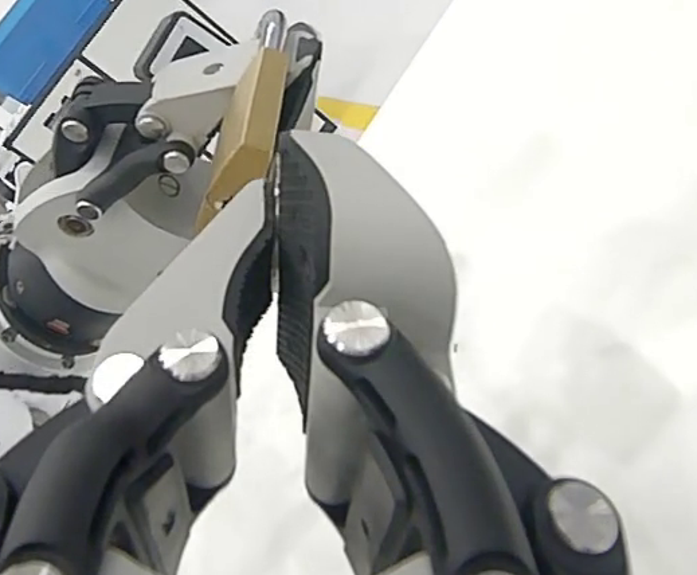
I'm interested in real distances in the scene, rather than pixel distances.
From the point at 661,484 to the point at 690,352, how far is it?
4.8 centimetres

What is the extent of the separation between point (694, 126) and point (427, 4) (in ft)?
7.847

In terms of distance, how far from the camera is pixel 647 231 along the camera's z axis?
0.963 feet

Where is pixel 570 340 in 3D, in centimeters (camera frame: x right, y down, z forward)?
(9.5, 2.0, 29.8)

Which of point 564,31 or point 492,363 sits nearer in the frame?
point 492,363

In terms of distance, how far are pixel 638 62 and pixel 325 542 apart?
0.961 ft

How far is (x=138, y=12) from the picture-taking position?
1.934m

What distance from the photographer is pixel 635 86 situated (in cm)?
33.7

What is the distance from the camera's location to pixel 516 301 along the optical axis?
1.083ft

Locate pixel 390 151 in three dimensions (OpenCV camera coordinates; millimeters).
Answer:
(36, -104, 485)

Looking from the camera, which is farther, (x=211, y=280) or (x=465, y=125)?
(x=465, y=125)

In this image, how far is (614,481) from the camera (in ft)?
0.845

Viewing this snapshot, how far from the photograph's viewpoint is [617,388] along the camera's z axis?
27.3cm

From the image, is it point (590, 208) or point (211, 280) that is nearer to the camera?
point (211, 280)

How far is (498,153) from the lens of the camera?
0.392 meters

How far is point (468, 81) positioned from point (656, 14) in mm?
130

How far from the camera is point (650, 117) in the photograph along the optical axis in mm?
320

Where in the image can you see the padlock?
(246,128)
